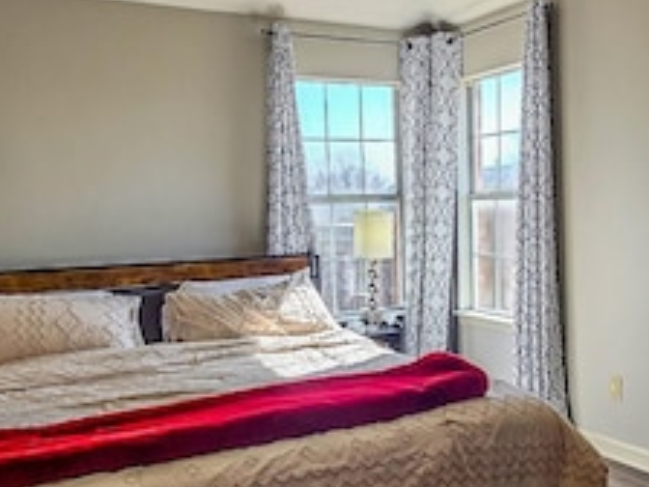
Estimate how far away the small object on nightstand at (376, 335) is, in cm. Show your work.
Endpoints: (345, 326), (404, 330)
True size ≈ 34.1 cm
Apparent size = √((404 - 345)² + (330 - 326)²) = 59 px
Focal length ≈ 840 px
Depth = focal length · true size / apparent size = 840 · 34.1 / 59 = 485.5 cm
